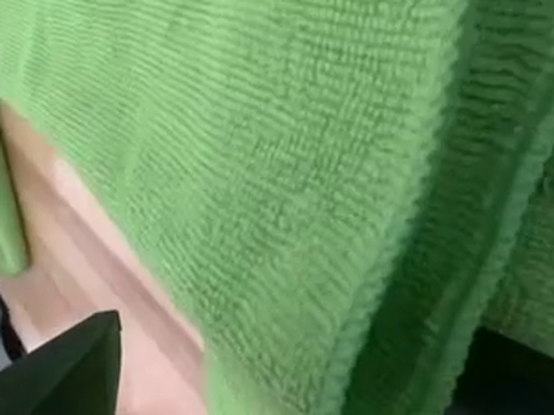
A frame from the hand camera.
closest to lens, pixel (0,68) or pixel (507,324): Pixel (507,324)
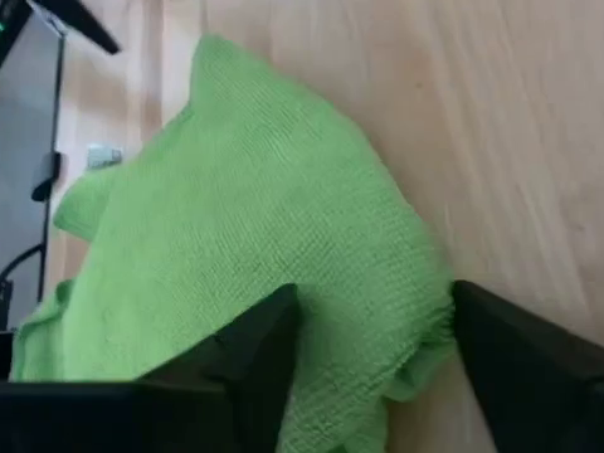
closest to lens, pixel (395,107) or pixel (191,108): Pixel (395,107)
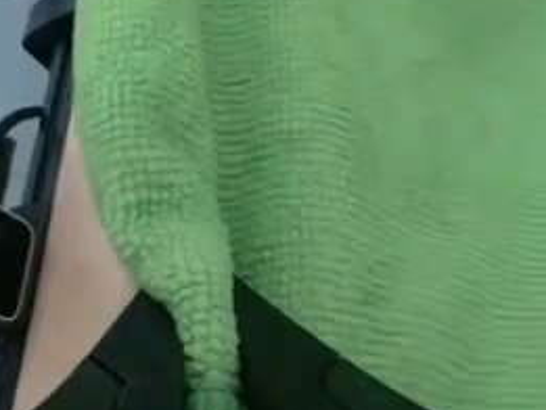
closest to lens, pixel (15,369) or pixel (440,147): Pixel (440,147)
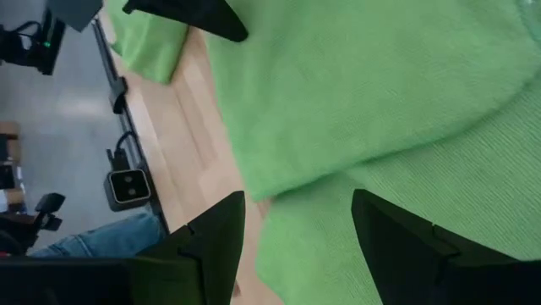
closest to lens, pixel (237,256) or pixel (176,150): Pixel (237,256)
